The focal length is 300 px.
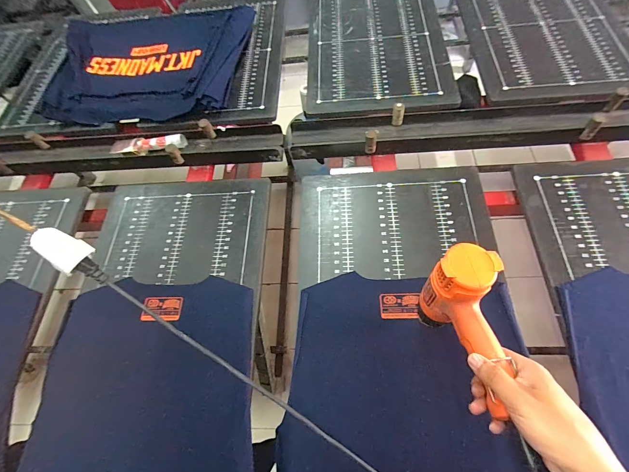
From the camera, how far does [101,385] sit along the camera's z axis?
26.57 inches

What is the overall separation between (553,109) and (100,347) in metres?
1.21

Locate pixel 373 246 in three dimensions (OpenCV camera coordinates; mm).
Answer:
(125, 22, 631)

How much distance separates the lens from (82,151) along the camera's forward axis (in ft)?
3.29

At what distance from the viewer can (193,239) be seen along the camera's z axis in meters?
0.70

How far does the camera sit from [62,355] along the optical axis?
2.095 ft

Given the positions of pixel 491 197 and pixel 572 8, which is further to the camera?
pixel 572 8

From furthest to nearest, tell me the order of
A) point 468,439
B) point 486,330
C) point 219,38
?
1. point 219,38
2. point 468,439
3. point 486,330

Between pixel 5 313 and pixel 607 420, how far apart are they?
1272 mm

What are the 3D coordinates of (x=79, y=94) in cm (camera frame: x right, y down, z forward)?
(-68.5, -41.4, 89.6)

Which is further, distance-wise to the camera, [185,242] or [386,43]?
[386,43]

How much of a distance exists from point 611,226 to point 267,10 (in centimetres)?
118.3

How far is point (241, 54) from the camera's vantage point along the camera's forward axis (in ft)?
3.10

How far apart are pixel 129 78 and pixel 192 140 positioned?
0.36m

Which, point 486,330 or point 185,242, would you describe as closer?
point 486,330

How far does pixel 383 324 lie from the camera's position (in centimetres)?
58.1

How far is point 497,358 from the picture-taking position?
323 millimetres

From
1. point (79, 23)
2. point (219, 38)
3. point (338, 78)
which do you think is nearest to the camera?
point (338, 78)

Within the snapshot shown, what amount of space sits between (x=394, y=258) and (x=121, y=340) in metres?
0.64

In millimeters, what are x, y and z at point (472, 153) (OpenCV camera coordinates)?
(957, -499, 1802)

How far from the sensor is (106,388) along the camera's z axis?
26.69 inches

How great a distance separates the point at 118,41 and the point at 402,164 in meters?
1.38

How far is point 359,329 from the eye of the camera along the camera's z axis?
0.58m
